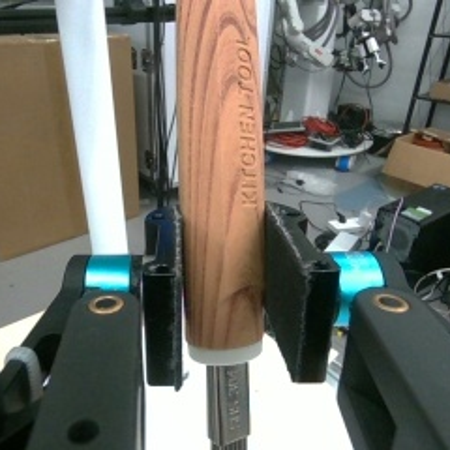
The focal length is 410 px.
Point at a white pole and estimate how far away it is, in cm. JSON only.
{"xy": [92, 132], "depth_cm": 20.0}
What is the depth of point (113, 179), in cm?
20.6
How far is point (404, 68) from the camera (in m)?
2.800
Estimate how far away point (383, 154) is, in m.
2.854
